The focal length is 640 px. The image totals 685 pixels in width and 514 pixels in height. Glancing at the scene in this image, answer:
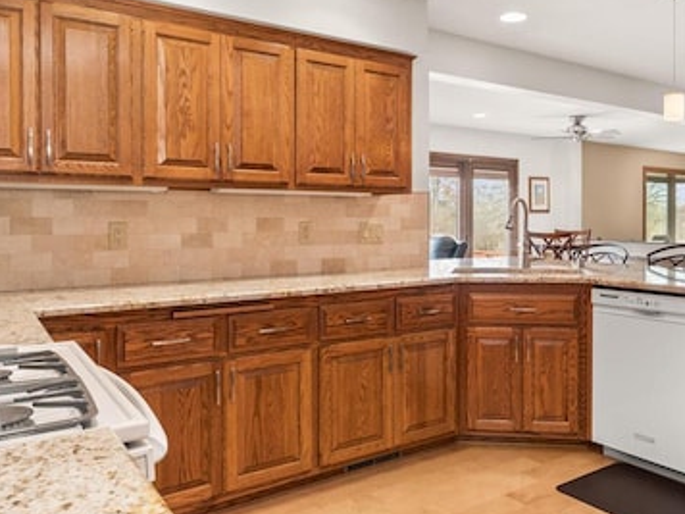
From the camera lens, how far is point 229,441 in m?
2.66

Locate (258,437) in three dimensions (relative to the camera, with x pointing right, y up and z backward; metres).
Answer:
(-0.34, -0.75, -2.73)

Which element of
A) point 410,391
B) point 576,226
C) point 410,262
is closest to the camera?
point 410,391

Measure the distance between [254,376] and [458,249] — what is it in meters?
5.13

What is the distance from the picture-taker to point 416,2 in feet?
11.9

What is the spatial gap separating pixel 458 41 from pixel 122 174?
256 cm

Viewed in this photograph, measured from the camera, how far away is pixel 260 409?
2739mm

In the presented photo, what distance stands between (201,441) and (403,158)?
1824 millimetres

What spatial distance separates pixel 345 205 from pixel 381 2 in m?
1.12

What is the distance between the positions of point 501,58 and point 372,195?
1.70 metres

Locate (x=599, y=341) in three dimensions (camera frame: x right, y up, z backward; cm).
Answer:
(126, -42, -302)

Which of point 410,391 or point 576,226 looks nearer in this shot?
point 410,391

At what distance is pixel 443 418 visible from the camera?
3.22 m

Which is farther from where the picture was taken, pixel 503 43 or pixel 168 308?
pixel 503 43

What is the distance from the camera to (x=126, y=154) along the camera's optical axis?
2831mm

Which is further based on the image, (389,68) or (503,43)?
(503,43)

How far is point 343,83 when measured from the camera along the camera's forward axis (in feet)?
11.1

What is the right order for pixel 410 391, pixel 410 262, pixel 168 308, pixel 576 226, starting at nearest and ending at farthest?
pixel 168 308, pixel 410 391, pixel 410 262, pixel 576 226

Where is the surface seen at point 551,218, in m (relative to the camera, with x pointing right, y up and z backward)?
(3.08, 0.57, -9.14)

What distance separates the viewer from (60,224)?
9.71 ft

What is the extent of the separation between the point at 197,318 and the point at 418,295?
108cm

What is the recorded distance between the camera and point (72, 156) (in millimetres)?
2744

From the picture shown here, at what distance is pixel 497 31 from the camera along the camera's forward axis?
423 centimetres
